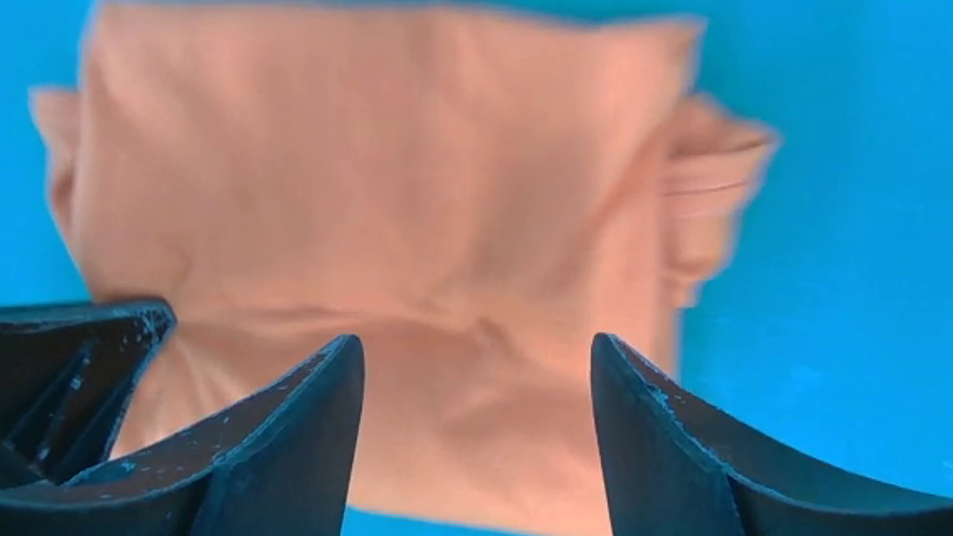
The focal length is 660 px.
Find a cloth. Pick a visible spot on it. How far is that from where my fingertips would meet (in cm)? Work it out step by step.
Where the fingertips would meet: pixel (477, 348), depth: about 14.9 cm
Cloth: pixel (473, 187), depth: about 23.5 cm
Ahead = object depth - fingertip depth = 23.5 - 14.9 = 8.6 cm
Right of the fingertips: about -0.4 cm
Down from the fingertips: about -4.6 cm
Distance = sqrt(ahead^2 + right^2 + down^2) = sqrt(8.6^2 + (-0.4)^2 + (-4.6)^2) = 9.8 cm
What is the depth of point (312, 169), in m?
0.238
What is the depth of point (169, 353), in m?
0.253
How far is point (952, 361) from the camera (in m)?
0.233
